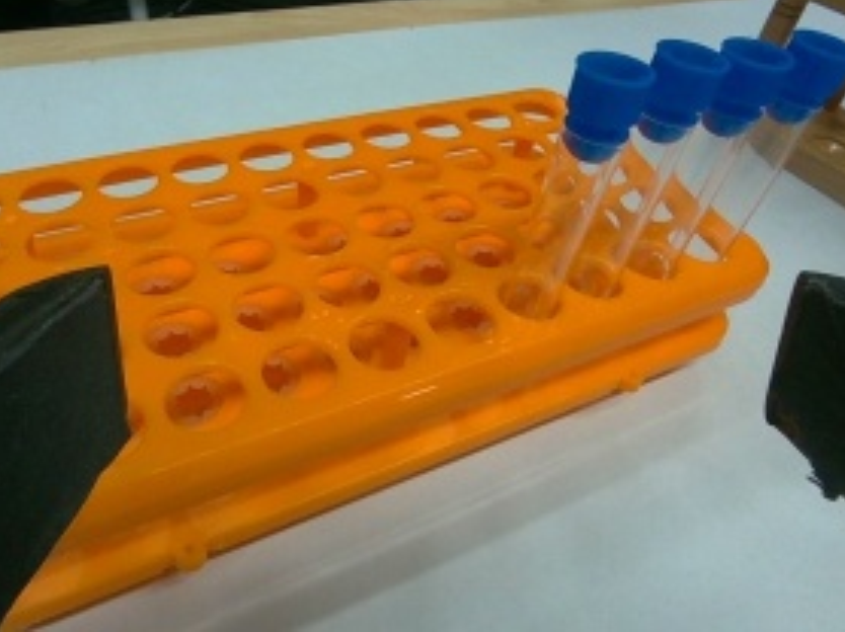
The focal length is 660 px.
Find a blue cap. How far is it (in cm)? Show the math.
Pixel: (612, 77)
Edge pixels: (585, 160), (620, 56)
Size in pixels = √((620 - 585)² + (160 - 56)²) = 110 px
Physical size ≈ 2.2 cm
Distance from the camera = focal length × physical size / size in pixels = 660 × 2.2 / 110 = 13.2 cm
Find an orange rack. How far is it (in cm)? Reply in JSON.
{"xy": [305, 244], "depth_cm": 19.5}
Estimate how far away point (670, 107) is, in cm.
14.8
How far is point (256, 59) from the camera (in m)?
0.383
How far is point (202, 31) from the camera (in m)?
0.449
